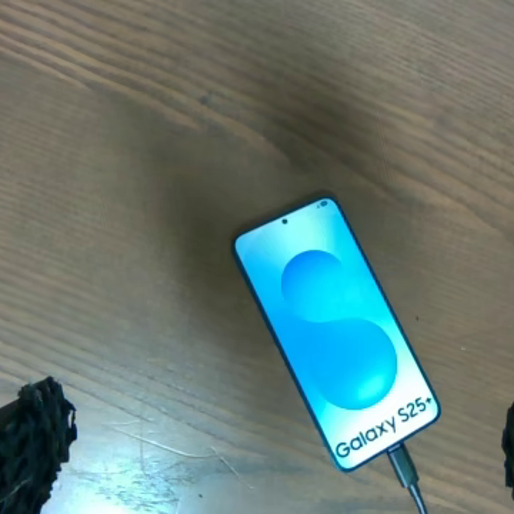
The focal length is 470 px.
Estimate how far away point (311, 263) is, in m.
0.29
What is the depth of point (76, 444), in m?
0.26
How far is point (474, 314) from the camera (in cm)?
31.2
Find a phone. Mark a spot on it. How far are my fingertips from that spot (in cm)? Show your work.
Where the fingertips would meet: at (283, 421), depth ≈ 9.5 cm
Phone: at (349, 356), depth ≈ 28.3 cm
Forward = object depth − fingertip depth = 28.3 − 9.5 = 18.8 cm
Right of the fingertips ≈ 3.8 cm
Down from the fingertips ≈ 2.7 cm
Distance = √(forward² + right² + down²) = √(18.8² + 3.8² + 2.7²) = 19.4 cm
